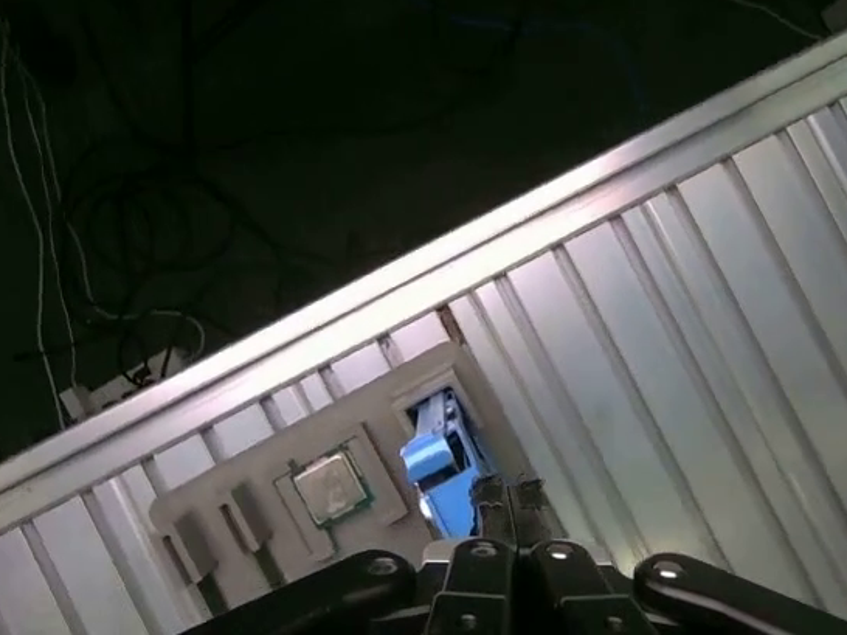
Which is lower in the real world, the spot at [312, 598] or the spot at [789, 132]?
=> spot at [789, 132]
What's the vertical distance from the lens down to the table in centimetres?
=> 37.2
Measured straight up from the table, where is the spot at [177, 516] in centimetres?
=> 1.6
